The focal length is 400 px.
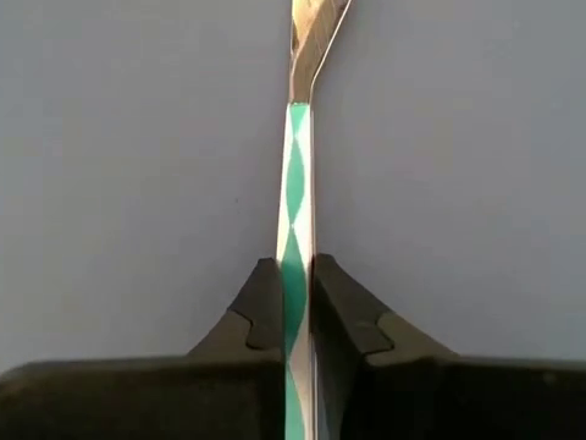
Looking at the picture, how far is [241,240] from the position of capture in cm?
11.4

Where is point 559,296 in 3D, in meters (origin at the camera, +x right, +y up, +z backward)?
(0.072, -0.021, -0.115)

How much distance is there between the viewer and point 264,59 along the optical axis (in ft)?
0.385

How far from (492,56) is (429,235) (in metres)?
0.055

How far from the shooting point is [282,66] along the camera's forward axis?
11.7cm

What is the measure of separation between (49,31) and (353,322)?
4.92 inches

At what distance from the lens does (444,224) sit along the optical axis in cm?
11.6

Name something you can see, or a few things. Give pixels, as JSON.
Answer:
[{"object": "clear utensil", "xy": [297, 183]}]

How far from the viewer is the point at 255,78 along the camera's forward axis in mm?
117

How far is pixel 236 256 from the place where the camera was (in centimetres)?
11.4

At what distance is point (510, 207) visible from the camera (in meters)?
0.116

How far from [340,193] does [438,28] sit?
0.056 m

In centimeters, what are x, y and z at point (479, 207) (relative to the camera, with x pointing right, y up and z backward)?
(5.2, 0.4, -11.6)

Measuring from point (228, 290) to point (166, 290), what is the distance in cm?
1.8

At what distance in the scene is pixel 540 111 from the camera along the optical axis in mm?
118
